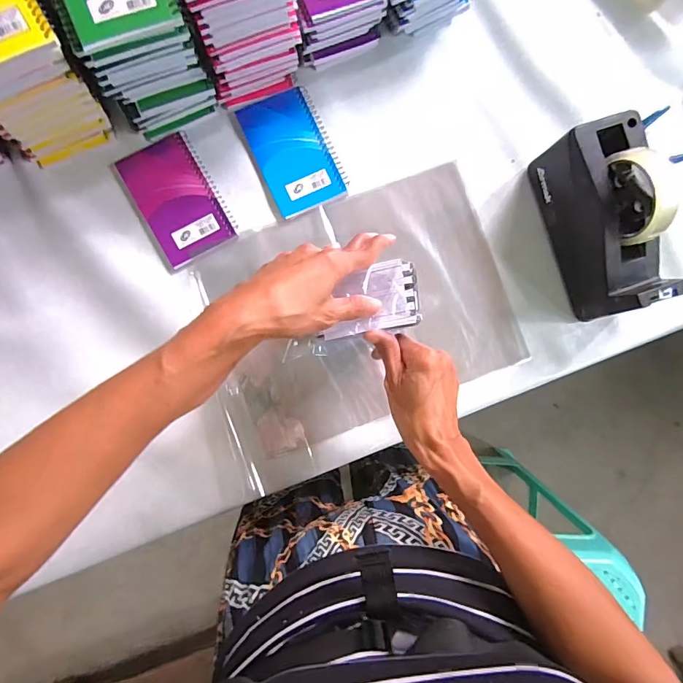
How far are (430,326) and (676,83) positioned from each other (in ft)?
1.49

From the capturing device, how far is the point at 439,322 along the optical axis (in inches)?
19.26

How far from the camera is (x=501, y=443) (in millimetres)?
1382

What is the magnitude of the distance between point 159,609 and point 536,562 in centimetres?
139.8

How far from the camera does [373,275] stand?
351mm

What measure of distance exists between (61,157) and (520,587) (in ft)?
2.01

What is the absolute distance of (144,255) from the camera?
464 millimetres

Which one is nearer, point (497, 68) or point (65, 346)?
point (65, 346)

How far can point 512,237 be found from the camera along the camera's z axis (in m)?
0.51

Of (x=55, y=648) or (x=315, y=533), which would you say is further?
(x=55, y=648)

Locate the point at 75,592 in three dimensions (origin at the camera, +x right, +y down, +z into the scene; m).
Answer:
(-0.715, 0.674, 1.110)

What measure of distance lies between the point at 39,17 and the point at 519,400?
1.43 metres

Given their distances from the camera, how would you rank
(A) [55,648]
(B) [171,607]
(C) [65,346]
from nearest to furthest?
(C) [65,346], (A) [55,648], (B) [171,607]

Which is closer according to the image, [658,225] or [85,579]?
[658,225]

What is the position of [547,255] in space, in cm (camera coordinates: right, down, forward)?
(25.8, -10.8, 51.6)

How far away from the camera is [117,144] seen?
467 millimetres

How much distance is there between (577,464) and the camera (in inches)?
54.74

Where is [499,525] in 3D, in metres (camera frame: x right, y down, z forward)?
(0.121, 0.141, 0.317)

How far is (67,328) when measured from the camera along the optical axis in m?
0.45

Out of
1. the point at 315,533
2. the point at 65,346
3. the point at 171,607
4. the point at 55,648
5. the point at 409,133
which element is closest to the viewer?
the point at 315,533

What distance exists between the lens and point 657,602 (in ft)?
4.79

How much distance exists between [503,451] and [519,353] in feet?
3.04

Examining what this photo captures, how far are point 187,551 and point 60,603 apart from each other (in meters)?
0.36
